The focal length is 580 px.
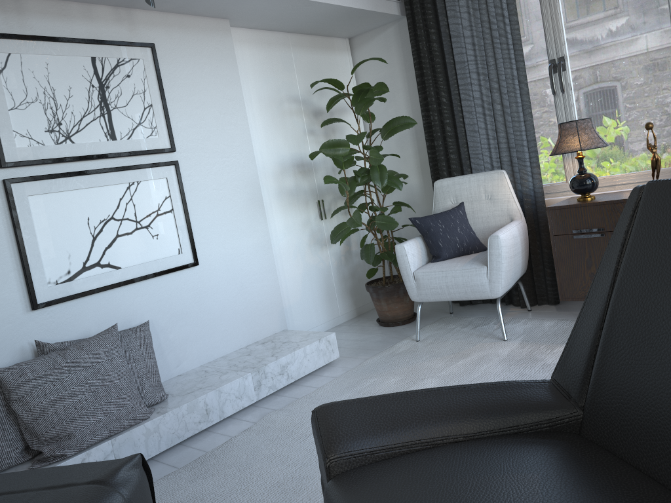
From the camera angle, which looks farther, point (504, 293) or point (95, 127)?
point (504, 293)

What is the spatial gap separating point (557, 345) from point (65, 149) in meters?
2.32

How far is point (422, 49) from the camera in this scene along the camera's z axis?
11.7 feet

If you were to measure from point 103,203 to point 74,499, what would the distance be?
1.56 meters

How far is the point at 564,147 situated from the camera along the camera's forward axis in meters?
2.80

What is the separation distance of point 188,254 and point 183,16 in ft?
3.95

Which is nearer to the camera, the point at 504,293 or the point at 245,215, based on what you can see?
the point at 504,293

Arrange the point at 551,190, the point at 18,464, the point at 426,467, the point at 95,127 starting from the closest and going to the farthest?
1. the point at 426,467
2. the point at 18,464
3. the point at 95,127
4. the point at 551,190

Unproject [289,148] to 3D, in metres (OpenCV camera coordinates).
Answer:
(-0.28, -0.49, 3.57)

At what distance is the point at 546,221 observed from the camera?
10.7 feet

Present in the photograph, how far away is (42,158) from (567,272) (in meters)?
2.44

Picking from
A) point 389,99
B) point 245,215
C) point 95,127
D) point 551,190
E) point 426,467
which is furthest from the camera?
point 389,99

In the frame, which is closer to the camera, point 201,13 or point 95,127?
point 95,127

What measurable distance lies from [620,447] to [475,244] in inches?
84.5

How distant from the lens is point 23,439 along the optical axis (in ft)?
6.64

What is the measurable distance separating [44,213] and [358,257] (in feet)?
6.97

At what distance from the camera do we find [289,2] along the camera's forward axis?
3060 millimetres

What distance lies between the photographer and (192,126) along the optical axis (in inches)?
115

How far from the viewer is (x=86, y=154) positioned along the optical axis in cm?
249

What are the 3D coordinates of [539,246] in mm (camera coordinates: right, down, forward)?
(1174, 106, 3341)

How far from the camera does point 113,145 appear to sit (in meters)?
2.58

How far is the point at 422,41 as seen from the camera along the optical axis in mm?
3545

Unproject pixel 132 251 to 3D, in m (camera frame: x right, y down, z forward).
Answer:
(-0.91, 0.11, 2.61)
